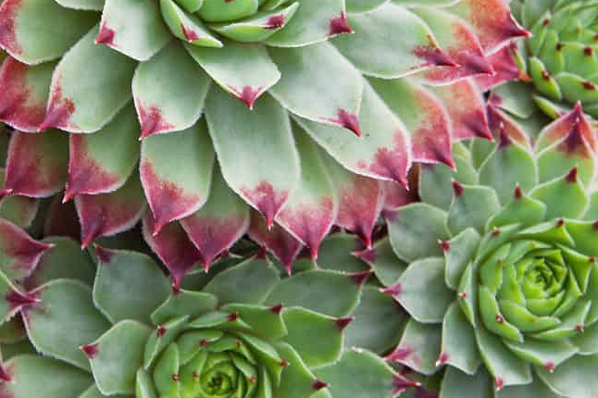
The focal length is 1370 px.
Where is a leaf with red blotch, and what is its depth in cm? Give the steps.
Position in the image: (254, 149)
Endpoints: (214, 87), (282, 206)
Size in the image = √((282 - 214)² + (206 - 87)²) = 137 px
Physical size ≈ 1.9 cm
Depth = focal length × physical size / size in the image = 1370 × 1.9 / 137 = 19.0 cm
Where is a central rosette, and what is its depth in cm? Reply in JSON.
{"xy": [537, 283], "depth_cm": 21.6}
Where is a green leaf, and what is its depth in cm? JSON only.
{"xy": [35, 394], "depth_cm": 20.5}
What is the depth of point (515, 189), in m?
0.216
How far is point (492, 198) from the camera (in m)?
0.217
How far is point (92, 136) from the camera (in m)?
0.193
